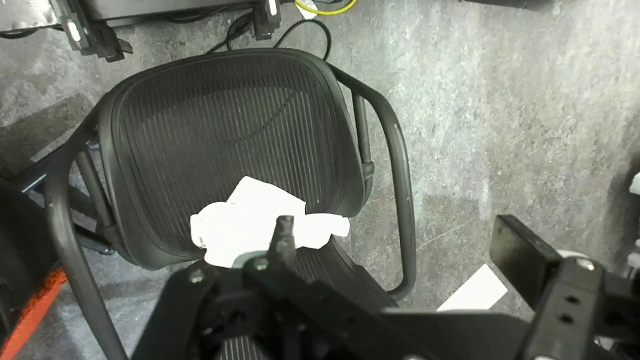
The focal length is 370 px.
Depth of the spot at column 531, row 227 minus depth of the spot at column 110, row 331 in meters?

1.01 m

Depth of the spot at column 458, row 78 minus depth of the white cloth located at column 259, row 212 in meters?

0.55 m

Depth of the spot at column 463, row 217 minus depth of the spot at column 147, row 214 in meters?

0.74 m

